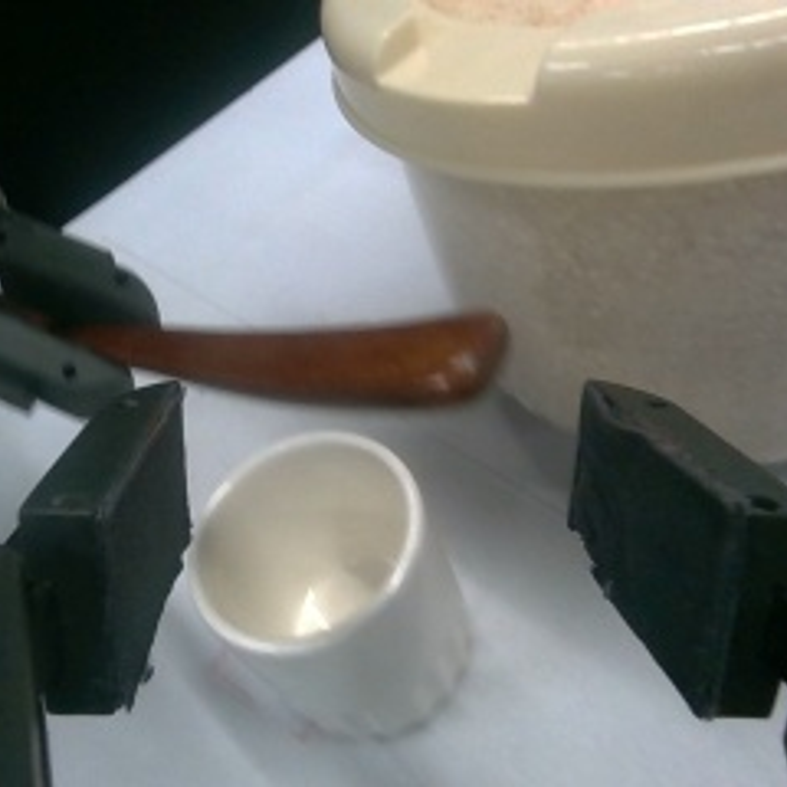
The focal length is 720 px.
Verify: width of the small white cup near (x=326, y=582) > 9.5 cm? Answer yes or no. No.
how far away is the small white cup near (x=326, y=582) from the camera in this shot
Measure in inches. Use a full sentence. The distance between the lens and the small white cup near (x=326, y=582) is 9.0 in.
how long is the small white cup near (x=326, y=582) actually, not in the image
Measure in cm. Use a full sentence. Physically, the small white cup near (x=326, y=582) is about 8.6 cm in length.
